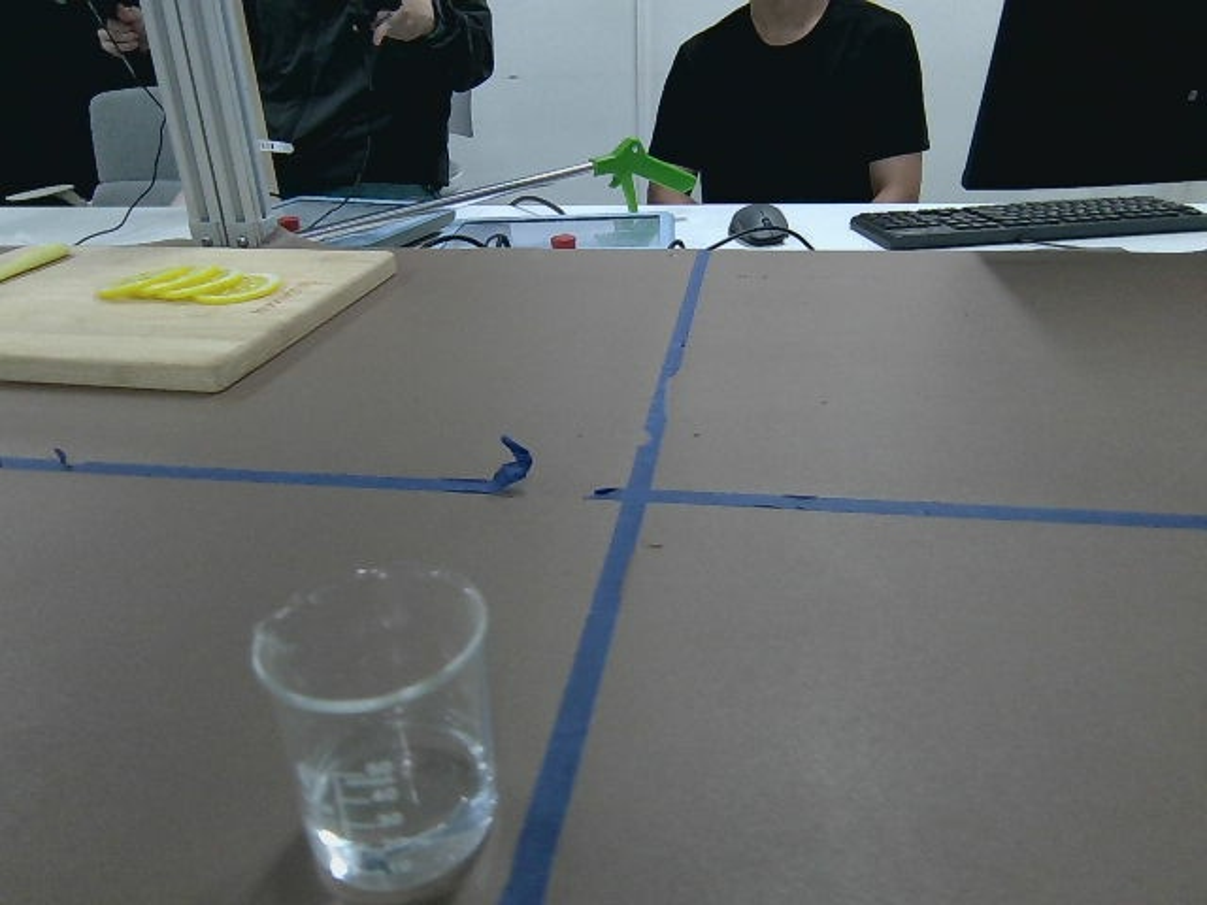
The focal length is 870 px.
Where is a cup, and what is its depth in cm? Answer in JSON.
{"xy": [370, 664], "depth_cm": 22.2}
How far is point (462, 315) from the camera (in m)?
0.576
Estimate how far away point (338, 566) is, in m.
0.320
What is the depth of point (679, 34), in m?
2.375
